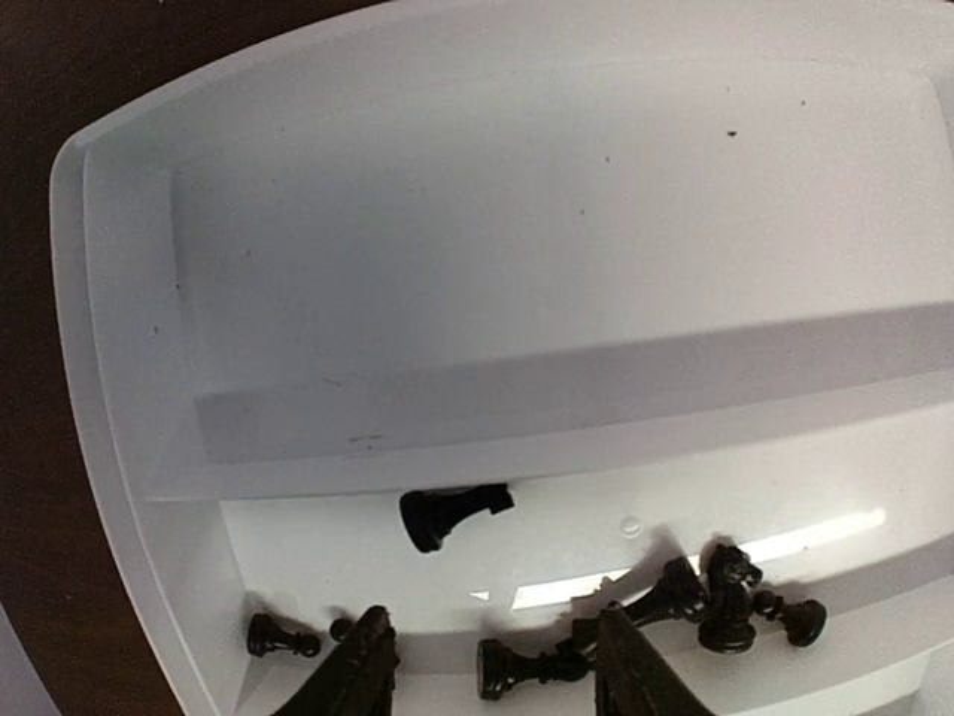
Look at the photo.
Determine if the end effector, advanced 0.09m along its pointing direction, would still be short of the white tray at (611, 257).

no

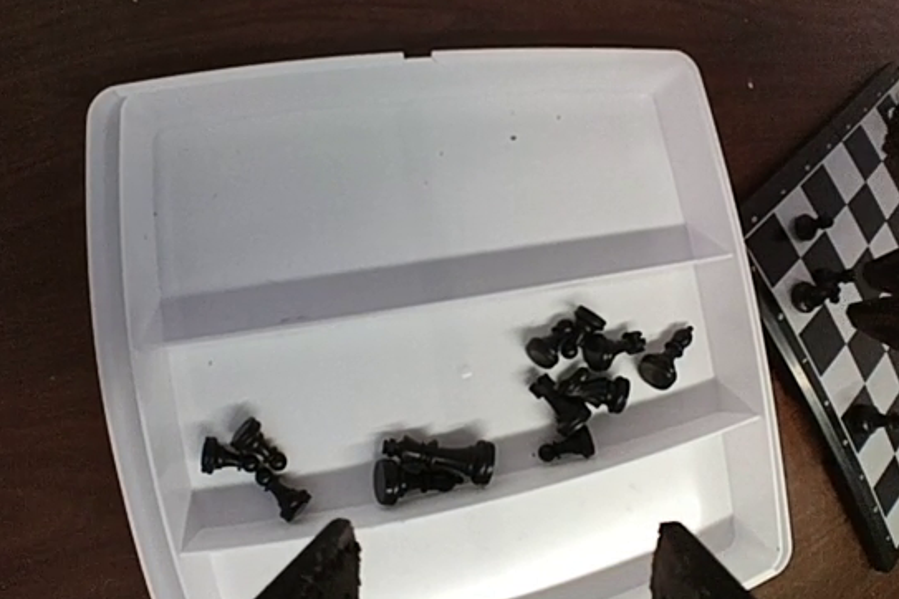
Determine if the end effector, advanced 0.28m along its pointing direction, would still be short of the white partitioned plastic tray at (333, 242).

no

